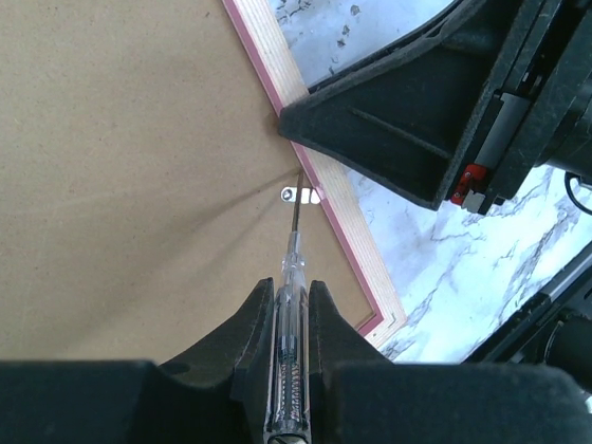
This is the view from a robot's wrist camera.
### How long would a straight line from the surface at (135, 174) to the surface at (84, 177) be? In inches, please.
I get 0.8 inches.

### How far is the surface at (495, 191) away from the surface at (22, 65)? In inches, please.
Around 7.0 inches.

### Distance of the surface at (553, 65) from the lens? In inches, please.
Close to 5.0 inches.

